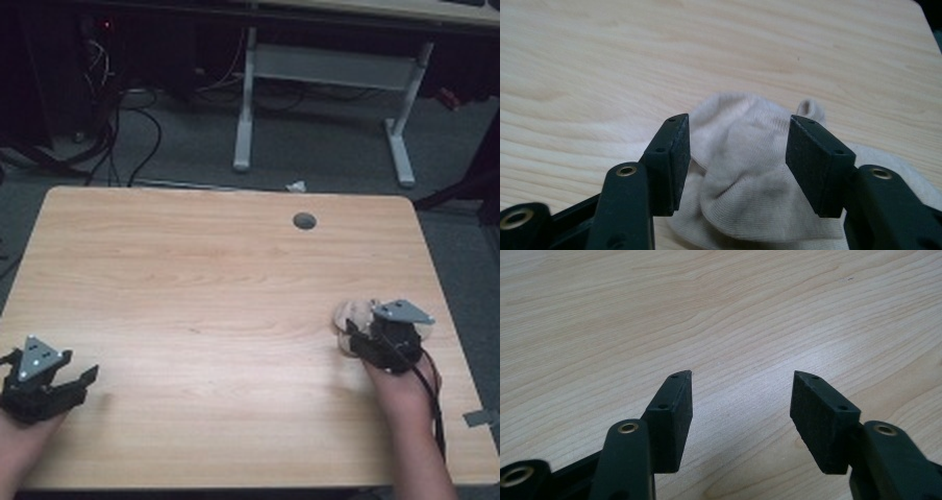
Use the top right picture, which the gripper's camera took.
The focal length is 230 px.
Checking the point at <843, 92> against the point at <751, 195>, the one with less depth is the point at <751, 195>.
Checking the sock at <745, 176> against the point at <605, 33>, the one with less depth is the sock at <745, 176>.
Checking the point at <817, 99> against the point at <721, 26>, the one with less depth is the point at <817, 99>.
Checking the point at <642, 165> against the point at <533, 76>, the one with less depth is the point at <642, 165>.
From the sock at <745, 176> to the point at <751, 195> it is 1.0 cm.
